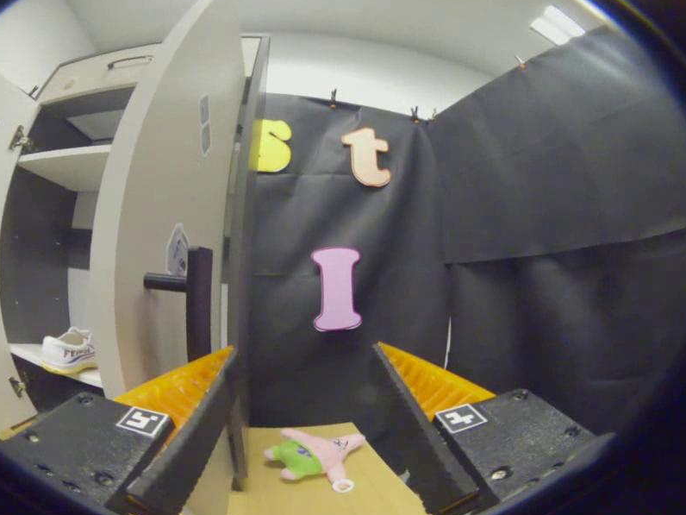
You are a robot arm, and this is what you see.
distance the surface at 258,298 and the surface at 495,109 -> 1.146m
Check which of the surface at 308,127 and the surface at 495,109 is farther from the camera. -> the surface at 308,127
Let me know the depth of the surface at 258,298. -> 0.846m
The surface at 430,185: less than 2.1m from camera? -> yes
